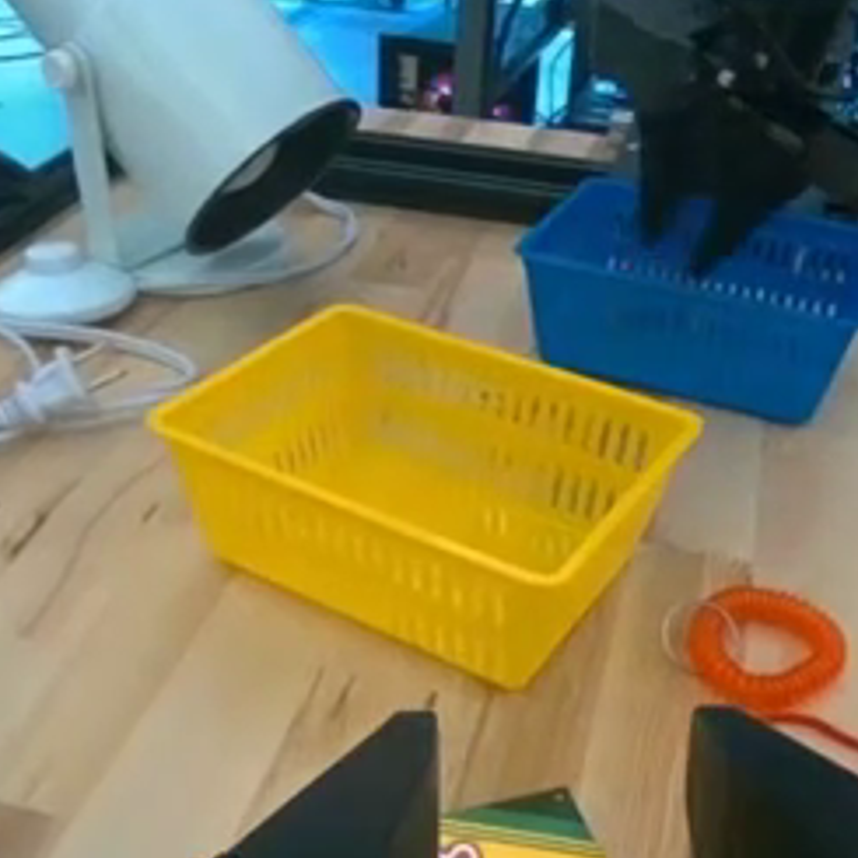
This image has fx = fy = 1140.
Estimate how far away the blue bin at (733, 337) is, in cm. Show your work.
Actual span ≈ 14.3 cm
Opposite edges: (526, 265), (856, 331)
Span in pixels = √((856 - 526)² + (331 - 265)²) = 337 px
Distance from the camera = focal length × actual span / span in pixels = 1140 × 14.3 / 337 = 48.4 cm
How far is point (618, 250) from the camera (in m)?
0.585
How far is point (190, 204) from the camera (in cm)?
52.2
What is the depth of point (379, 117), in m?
0.802
